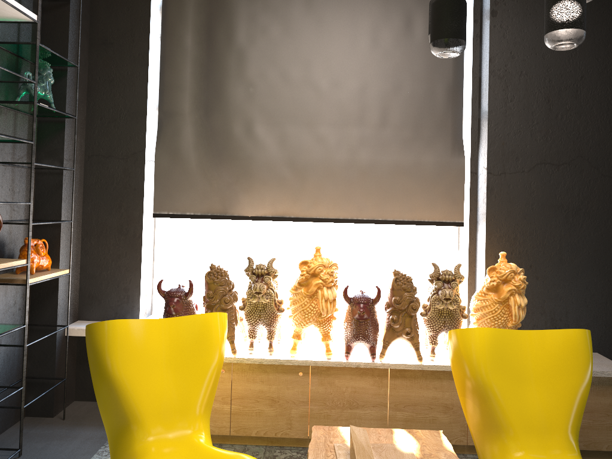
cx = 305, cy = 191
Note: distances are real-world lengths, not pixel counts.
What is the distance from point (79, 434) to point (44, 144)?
1831 mm

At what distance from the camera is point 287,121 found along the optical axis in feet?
12.2

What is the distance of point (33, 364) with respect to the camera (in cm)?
343

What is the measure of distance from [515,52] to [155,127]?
2.58 meters

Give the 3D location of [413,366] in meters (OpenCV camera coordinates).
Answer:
(0.61, 1.00, 3.01)

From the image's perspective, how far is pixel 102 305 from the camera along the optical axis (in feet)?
12.2

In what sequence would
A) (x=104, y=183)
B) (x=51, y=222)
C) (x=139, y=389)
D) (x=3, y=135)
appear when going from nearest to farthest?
1. (x=139, y=389)
2. (x=3, y=135)
3. (x=51, y=222)
4. (x=104, y=183)

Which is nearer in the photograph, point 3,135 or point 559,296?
point 3,135

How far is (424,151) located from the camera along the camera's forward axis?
3685 millimetres

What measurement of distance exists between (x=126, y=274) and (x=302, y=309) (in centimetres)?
144

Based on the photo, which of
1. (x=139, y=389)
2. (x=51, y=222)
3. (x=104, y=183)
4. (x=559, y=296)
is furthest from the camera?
(x=104, y=183)

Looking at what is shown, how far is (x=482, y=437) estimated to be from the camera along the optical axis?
2341 mm

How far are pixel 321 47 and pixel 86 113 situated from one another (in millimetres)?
1739

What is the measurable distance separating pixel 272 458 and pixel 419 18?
2.98 m

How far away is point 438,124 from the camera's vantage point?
3.69 meters

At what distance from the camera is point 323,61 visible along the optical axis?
3730 mm

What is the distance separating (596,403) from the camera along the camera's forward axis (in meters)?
3.01

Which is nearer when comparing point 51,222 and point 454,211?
point 51,222

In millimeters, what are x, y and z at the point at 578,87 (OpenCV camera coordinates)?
(1778, -677, 3453)

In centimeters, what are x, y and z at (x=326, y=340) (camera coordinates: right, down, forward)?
(12, 87, 306)

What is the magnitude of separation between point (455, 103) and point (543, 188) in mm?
823

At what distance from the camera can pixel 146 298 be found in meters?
3.84

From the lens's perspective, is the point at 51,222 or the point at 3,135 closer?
the point at 3,135
